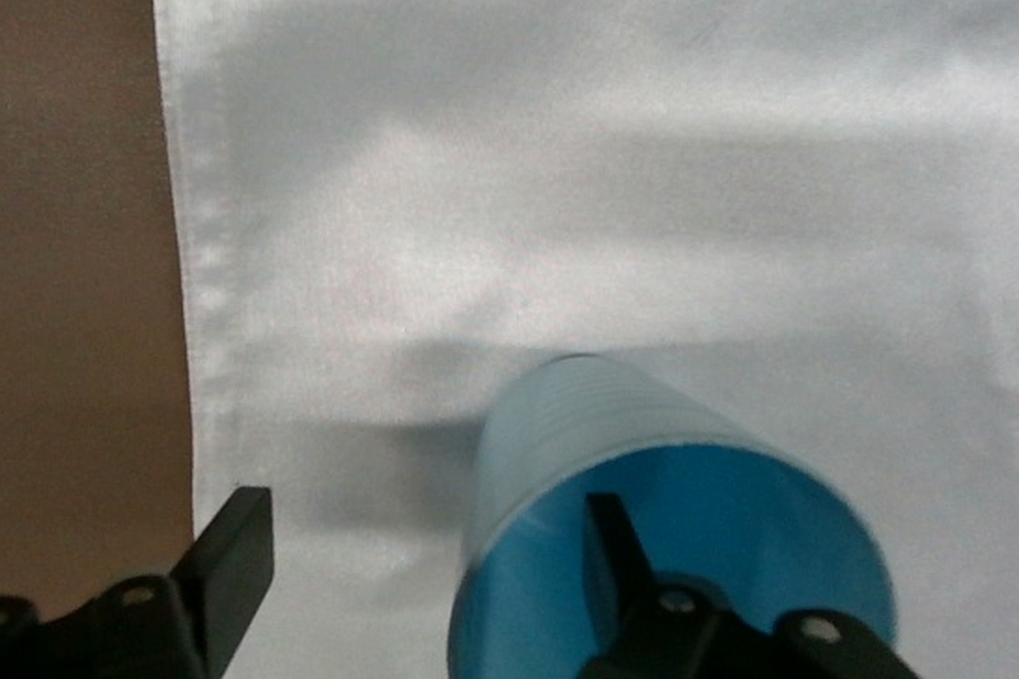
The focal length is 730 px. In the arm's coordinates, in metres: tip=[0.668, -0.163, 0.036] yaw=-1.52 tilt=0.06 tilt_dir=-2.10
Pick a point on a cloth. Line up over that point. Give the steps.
Cloth: pixel (616, 92)
Going straight down, the gripper lands at: (428, 476)
Gap right in the picture ≈ 0.050 m
Gap up in the picture ≈ 0.103 m
Picture right, in the arm's axes = (cos(yaw), sin(yaw)) = (cos(-1.52), sin(-1.52)) = (0.051, -0.999)
Picture up, in the arm's axes = (-sin(yaw), cos(yaw)) = (0.999, 0.051)
Move = gap right × picture right + gap up × picture up = 0.050 × (0.051, -0.999) + 0.103 × (0.999, 0.051) = (0.105, -0.045) m
Target = tip + move = (0.668, -0.163) + (0.105, -0.045) = (0.773, -0.208) m
Length of the move = √(0.105² + (-0.045)²) = 0.114 m
Already lined up (within 0.02 m)? 0.114 ≥ 0.02, so no
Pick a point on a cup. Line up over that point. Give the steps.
Cup: pixel (656, 519)
Going straight down, the gripper lands at: (428, 476)
Gap right in the picture ≈ 0.060 m
Gap up in the picture ≈ -0.009 m
Picture right, in the arm's axes = (cos(yaw), sin(yaw)) = (cos(-1.52), sin(-1.52)) = (0.051, -0.999)
Picture up, in the arm's axes = (-sin(yaw), cos(yaw)) = (0.999, 0.051)
Move = gap right × picture right + gap up × picture up = 0.060 × (0.051, -0.999) + (-0.009) × (0.999, 0.051) = (-0.006, -0.060) m
Target = tip + move = (0.668, -0.163) + (-0.006, -0.060) = (0.662, -0.223) m
Length of the move = √((-0.006)² + (-0.060)²) = 0.060 m
Already lined up (within 0.02 m)? 0.060 ≥ 0.02, so no
